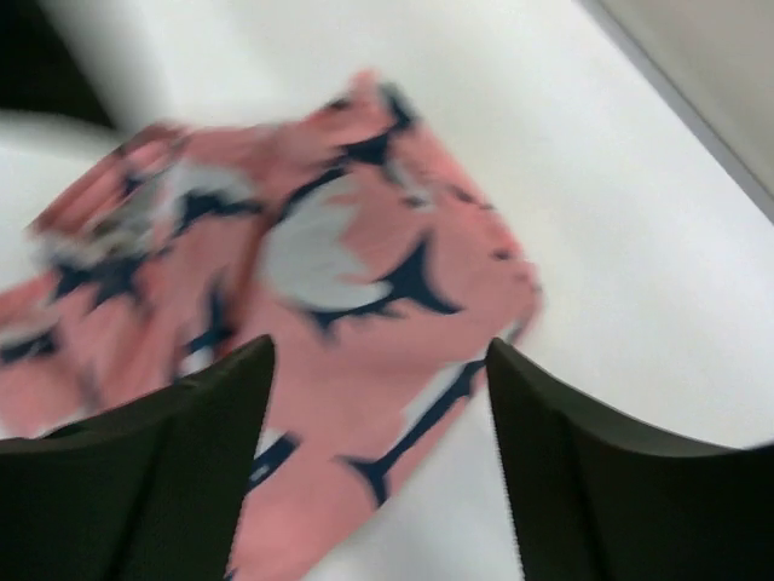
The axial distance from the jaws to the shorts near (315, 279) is 95 millimetres.
